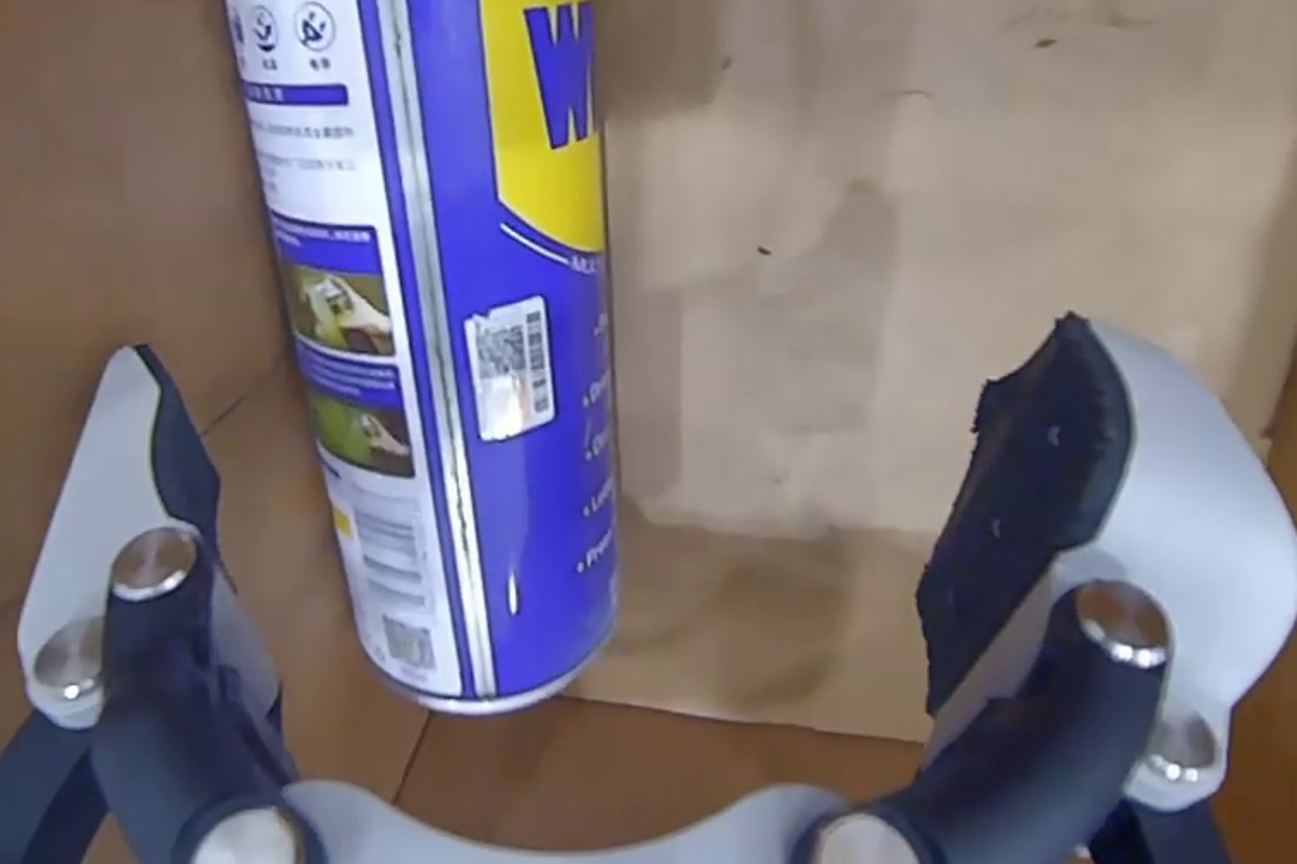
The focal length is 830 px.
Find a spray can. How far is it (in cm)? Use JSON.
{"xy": [404, 4], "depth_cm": 12.0}
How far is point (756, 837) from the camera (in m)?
0.06
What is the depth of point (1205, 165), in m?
0.16
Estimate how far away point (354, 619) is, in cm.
18.4
